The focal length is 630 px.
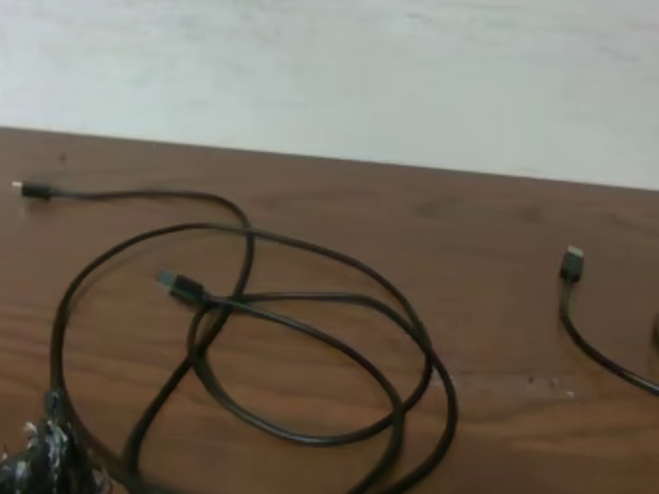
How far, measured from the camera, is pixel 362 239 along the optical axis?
483 millimetres

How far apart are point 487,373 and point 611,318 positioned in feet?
0.37

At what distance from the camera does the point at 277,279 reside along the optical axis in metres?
0.43

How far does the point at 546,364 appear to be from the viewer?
0.36m

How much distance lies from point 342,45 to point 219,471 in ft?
1.31

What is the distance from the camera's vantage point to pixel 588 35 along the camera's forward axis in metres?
0.53

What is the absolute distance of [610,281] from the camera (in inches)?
17.21

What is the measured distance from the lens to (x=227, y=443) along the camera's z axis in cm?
31.2

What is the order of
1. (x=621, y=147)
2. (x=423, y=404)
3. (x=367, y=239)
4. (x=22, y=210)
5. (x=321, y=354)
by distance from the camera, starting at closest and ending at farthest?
1. (x=423, y=404)
2. (x=321, y=354)
3. (x=367, y=239)
4. (x=22, y=210)
5. (x=621, y=147)

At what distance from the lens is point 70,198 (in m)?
0.53

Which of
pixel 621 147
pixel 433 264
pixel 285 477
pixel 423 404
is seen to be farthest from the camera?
pixel 621 147

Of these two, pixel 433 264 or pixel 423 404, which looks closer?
pixel 423 404

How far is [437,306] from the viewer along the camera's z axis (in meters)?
0.41

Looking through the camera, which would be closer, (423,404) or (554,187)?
(423,404)

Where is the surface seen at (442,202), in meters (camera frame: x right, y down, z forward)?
(0.101, -0.039, 0.543)

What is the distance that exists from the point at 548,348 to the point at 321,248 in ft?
0.59

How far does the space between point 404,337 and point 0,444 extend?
0.714ft

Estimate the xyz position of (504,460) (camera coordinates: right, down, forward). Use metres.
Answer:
(0.087, 0.106, 0.299)

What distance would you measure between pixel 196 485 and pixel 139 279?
7.06 inches

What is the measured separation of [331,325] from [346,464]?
109 mm

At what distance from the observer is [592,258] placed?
467mm

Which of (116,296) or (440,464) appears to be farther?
(116,296)

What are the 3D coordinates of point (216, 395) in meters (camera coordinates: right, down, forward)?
(-0.059, 0.079, 0.337)
